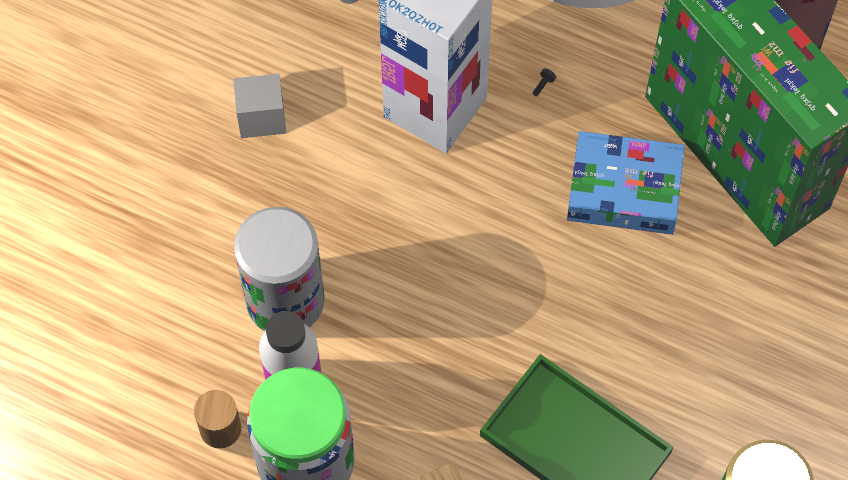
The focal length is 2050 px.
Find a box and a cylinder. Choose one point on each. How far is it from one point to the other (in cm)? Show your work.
Box: at (626, 182), depth ≈ 173.3 cm
Cylinder: at (217, 418), depth ≈ 163.1 cm
Gap in the image plane ≈ 38.6 cm
Depth gap = 173.3 − 163.1 = 10.2 cm
Distance = √(gap in the image plane² + depth gap²) = √(38.6² + 10.2²) = 39.9 cm
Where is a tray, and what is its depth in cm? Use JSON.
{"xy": [571, 431], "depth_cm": 167.2}
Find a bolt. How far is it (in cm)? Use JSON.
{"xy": [546, 78], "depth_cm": 179.7}
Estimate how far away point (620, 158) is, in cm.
174.2
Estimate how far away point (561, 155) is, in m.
1.777
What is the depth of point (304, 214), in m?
1.755
